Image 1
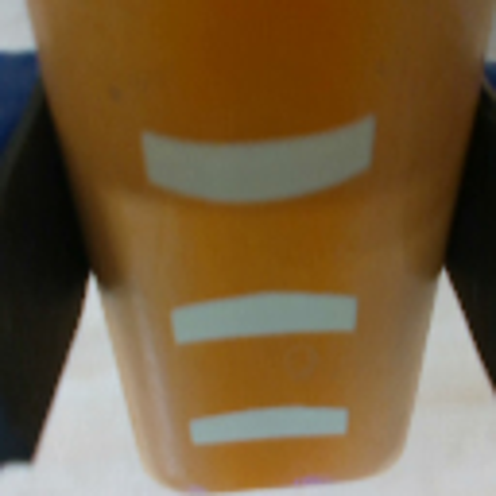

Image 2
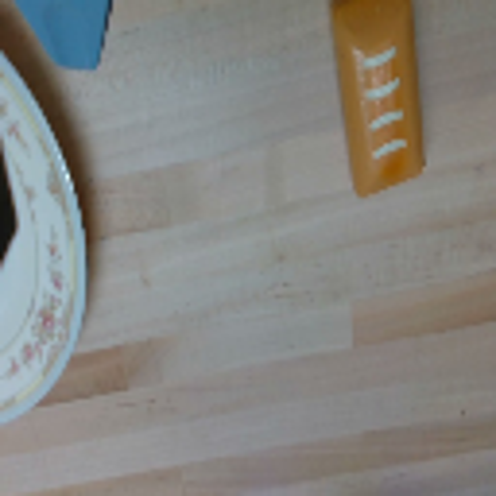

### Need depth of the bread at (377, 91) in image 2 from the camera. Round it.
12in

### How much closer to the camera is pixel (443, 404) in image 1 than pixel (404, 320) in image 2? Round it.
10in

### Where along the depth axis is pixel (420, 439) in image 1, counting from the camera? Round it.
5in

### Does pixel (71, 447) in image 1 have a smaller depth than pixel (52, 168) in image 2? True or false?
True

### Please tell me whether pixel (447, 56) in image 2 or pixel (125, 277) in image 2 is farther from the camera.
Pixel (125, 277) in image 2

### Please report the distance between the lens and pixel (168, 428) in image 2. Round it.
17in

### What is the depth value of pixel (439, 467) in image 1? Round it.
6in

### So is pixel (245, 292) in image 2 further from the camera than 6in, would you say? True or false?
True

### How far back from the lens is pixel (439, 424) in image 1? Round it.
5in

